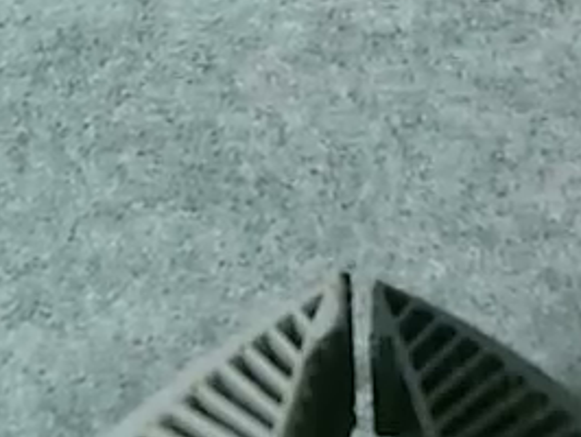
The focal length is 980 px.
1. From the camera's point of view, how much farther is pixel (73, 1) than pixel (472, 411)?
Approximately 14.4 centimeters.
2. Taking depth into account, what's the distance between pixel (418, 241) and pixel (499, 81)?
Roughly 3.9 centimeters.
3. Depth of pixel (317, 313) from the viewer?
I'd estimate 12.2 centimeters.
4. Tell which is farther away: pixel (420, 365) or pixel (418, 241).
That would be pixel (418, 241).
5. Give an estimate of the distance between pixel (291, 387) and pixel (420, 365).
Estimated: 1.5 centimeters.
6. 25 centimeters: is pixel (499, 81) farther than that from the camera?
No
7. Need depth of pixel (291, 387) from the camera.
About 10.7 centimeters from the camera.
